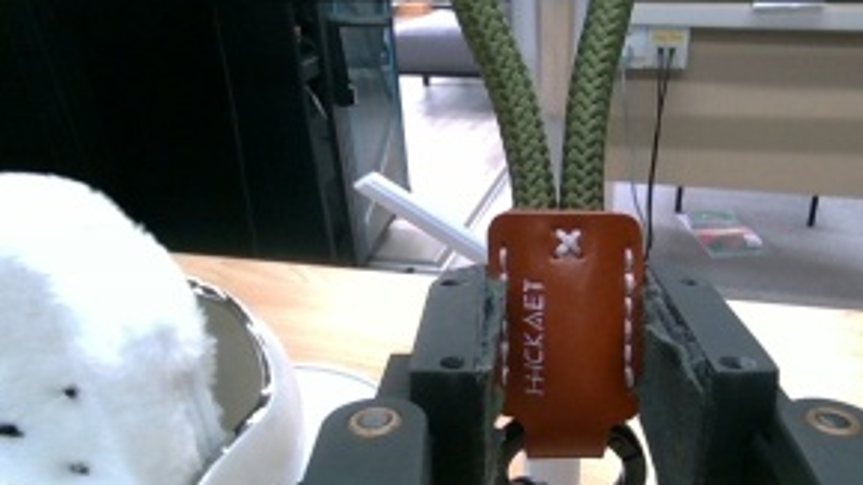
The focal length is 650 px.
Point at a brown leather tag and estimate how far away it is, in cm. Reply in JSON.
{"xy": [563, 254], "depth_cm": 9.5}
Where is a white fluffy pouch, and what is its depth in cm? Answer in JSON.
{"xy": [52, 418], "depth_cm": 20.3}
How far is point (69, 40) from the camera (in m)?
1.225
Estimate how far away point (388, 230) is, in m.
1.915
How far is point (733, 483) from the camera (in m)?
0.079
